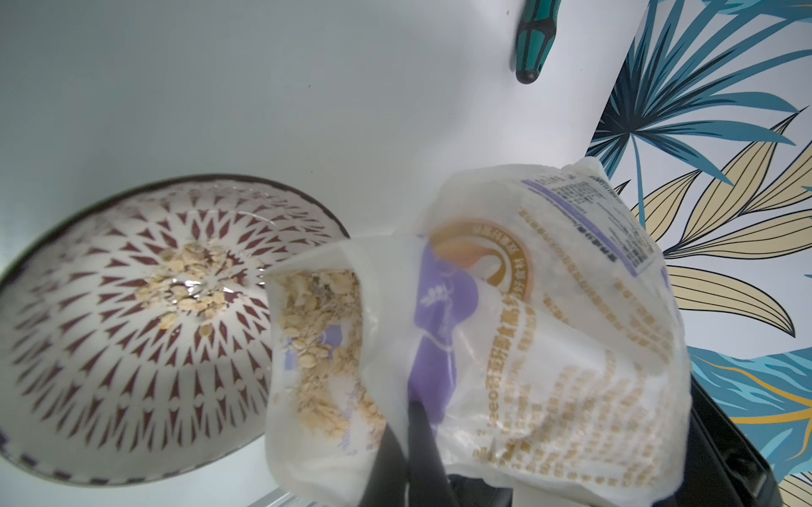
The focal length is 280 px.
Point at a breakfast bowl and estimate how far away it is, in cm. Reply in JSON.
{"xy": [88, 372], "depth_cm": 10.1}
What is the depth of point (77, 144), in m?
0.100
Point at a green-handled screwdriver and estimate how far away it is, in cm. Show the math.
Pixel: (533, 39)
Endpoints: (515, 37), (552, 43)
Apparent size = √((552 − 515)² + (43 − 37)²) = 37 px
True size ≈ 3.2 cm
Depth = focal length × true size ÷ apparent size = 280 × 3.2 ÷ 37 = 24.2 cm
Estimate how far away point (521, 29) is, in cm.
24.7
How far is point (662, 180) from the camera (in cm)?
49.3
